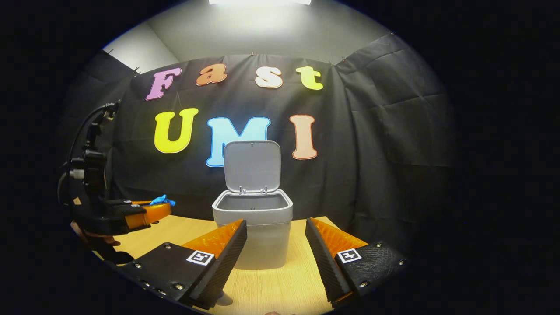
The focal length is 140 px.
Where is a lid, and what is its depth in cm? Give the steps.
Position in the image: (251, 156)
Edges: (224, 166), (280, 166)
Size in the image = 280 − 224 = 56 px
Actual size ≈ 19.6 cm
Depth = focal length × actual size ÷ size in the image = 140 × 19.6 ÷ 56 = 49.0 cm
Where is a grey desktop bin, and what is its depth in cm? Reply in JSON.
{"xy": [253, 201], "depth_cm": 47.3}
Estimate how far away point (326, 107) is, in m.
0.820
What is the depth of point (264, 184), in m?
0.490
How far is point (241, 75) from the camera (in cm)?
71.4
